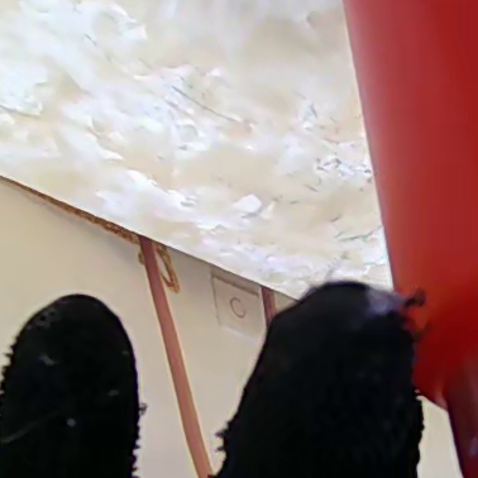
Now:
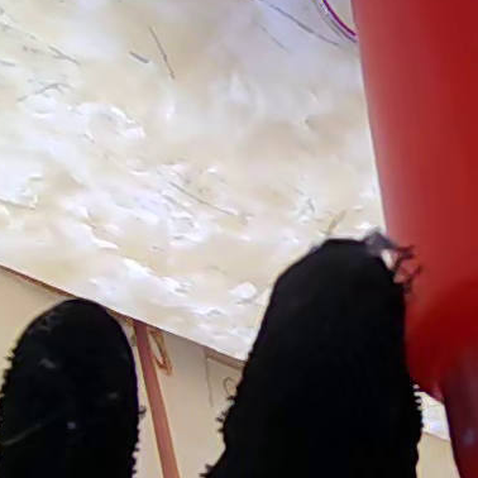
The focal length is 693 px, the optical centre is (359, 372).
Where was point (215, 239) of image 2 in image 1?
[219, 148]
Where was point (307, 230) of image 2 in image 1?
[311, 138]
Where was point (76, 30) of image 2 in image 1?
out of view
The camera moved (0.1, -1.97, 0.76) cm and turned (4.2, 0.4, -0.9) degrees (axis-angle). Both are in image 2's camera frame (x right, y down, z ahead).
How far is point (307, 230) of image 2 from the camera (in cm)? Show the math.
Same point in image 1: (311, 138)
Lens distortion: small
Corrected for the turn = (311, 138) rotated by (-4.2, -0.4, 0.9) degrees = (310, 192)
Disparity in y = 192 - 230 = -38 px
Pixels from centre = 192 - 372 = -180 px
Depth = (focal length * move down - pixels from centre * move ahead) / disparity = (693 * (-1.97) - (-180) * 0.76) / (-38) = (-1365.21 - (-136.8)) / (-38) = -1228.41 / (-38) = 32.3 cm
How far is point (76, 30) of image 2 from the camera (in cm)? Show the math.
Same point in image 1: out of view, so can't triangulate
Depth ≈ 22.7 cm
